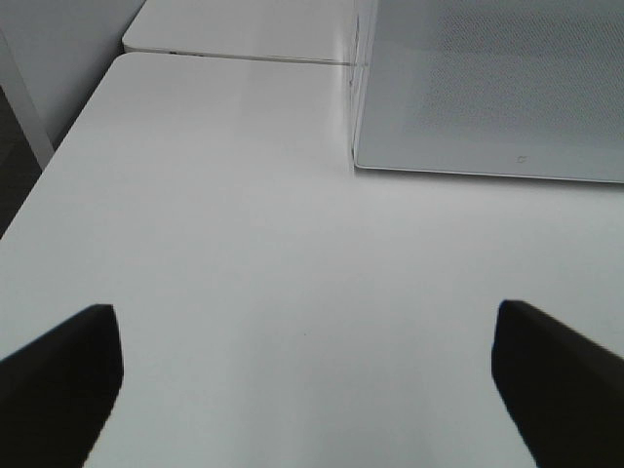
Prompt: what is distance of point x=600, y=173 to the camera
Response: about 51.1 cm

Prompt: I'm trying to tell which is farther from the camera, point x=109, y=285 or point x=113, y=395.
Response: point x=109, y=285

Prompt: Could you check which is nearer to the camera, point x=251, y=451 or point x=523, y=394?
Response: point x=523, y=394

